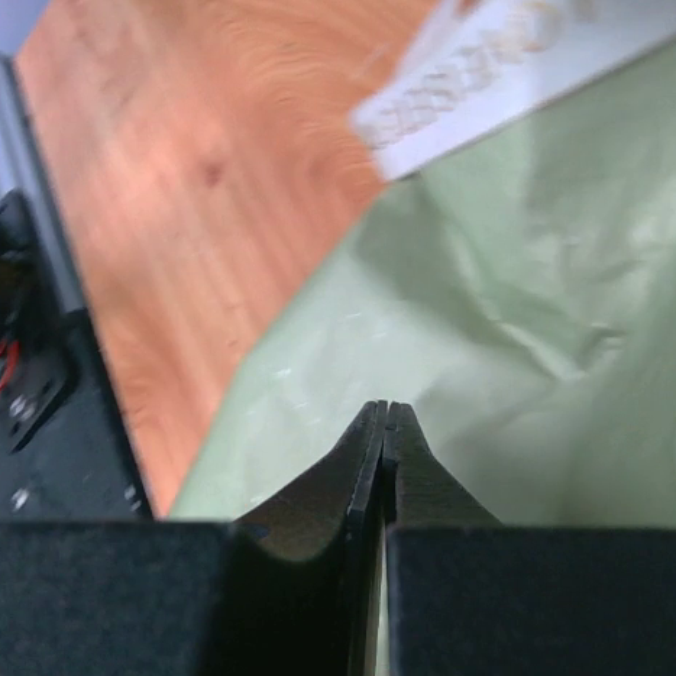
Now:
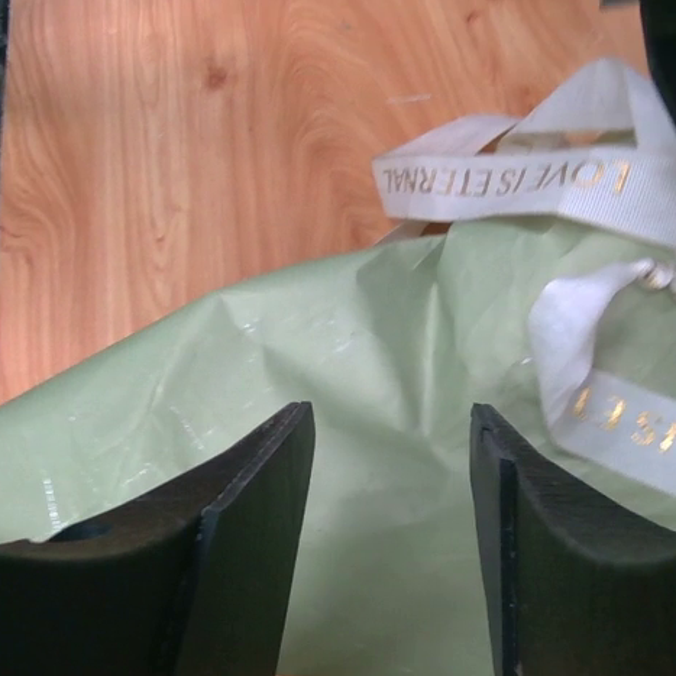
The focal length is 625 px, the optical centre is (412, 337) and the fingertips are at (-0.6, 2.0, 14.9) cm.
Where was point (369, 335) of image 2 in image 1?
[400, 303]
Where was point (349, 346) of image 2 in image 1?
[387, 327]
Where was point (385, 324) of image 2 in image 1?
[411, 283]
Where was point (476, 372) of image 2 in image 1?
[531, 288]
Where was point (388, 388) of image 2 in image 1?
[451, 346]
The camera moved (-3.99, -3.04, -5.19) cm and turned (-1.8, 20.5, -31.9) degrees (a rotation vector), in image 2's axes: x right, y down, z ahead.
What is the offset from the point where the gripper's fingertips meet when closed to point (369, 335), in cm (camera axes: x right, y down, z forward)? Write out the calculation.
In image 1: (400, 303)
Lens distortion: small
With the camera's turn undone = (400, 303) rotated by (1.8, -20.5, 31.9) degrees = (204, 216)
Parallax in x = 204 − 369 = -165 px
Pixels from centre = 204 − 412 = -208 px
Depth = (focal length × move right − pixels from centre × move ahead) / parallax = (625 × (-3.99) − (-208) × (-5.19)) / (-165) = (-2493.75 − 1079.52) / (-165) = -3573.27 / (-165) = 21.7 cm
Right of the camera = (x − centre x) × depth / focal length = (369 − 412) × 21.7 / 625 = -1.5 cm
Down from the camera = (y − centre y) × depth / focal length = (335 − 337) × 21.7 / 625 = -0.1 cm
From the fingertips = (right, down, depth) − fingertips = (-1.5, -0.1, 21.7) − (-0.6, 2.0, 14.9) = (-0.9, -2.1, 6.8) cm
Would the fingertips close on that exact spot? no
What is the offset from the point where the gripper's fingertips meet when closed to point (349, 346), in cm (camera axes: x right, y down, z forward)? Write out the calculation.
In image 1: (387, 327)
Lens distortion: small
With the camera's turn undone = (387, 327) rotated by (1.8, -20.5, 31.9) degrees = (178, 229)
Parallax in x = 178 − 349 = -171 px
Pixels from centre = 178 − 412 = -234 px
Depth = (focal length × move right − pixels from centre × move ahead) / parallax = (625 × (-3.99) − (-234) × (-5.19)) / (-171) = (-2493.75 − 1214.46) / (-171) = -3708.21 / (-171) = 21.7 cm
Right of the camera = (x − centre x) × depth / focal length = (349 − 412) × 21.7 / 625 = -2.2 cm
Down from the camera = (y − centre y) × depth / focal length = (346 − 337) × 21.7 / 625 = 0.3 cm
From the fingertips = (right, down, depth) − fingertips = (-2.2, 0.3, 21.7) − (-0.6, 2.0, 14.9) = (-1.6, -1.7, 6.8) cm
Would the fingertips close on that exact spot? no
